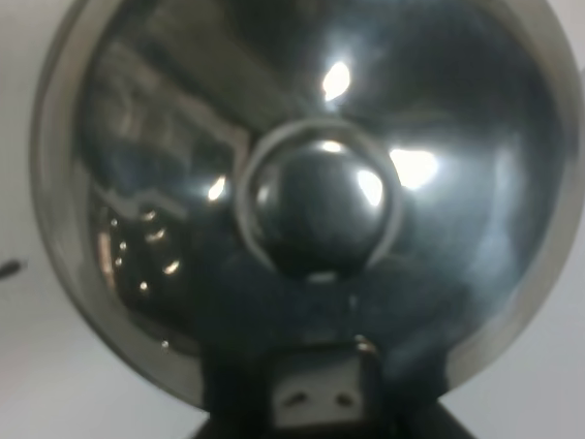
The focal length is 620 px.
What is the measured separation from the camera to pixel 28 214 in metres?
0.220

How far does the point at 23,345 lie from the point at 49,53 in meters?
0.129

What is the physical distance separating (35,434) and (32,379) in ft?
0.140

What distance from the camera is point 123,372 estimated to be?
12.32 inches

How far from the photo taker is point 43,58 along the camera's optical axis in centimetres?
18.8

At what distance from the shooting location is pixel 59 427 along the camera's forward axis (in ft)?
1.011

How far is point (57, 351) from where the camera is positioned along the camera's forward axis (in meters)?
0.273

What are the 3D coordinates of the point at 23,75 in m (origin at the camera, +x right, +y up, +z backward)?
(-0.080, 0.043, -0.188)

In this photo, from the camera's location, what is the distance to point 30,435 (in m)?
0.298

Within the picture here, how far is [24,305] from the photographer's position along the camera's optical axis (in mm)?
245

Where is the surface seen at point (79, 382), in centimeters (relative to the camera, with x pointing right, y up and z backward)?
(-10.1, -7.7, -29.6)

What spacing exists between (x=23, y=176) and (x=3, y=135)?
17 millimetres

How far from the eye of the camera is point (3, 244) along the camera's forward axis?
0.725ft

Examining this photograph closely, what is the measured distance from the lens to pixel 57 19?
18.3 centimetres

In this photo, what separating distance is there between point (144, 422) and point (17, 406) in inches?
3.64

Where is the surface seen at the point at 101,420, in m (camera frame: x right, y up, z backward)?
(-0.100, -0.106, -0.328)
